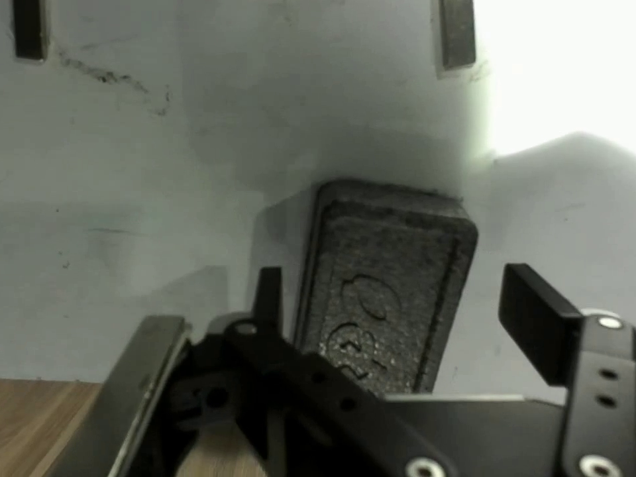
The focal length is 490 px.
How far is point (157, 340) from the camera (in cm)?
10.8
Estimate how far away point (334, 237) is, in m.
0.147
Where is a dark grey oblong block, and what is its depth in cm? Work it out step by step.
Pixel: (391, 247)
Edges: (304, 271), (457, 305)
Apparent size = √((457 − 304)² + (305 − 271)²) = 157 px
True size ≈ 4.9 cm
Depth = focal length × true size ÷ apparent size = 490 × 4.9 ÷ 157 = 15.3 cm
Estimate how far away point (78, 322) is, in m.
0.198
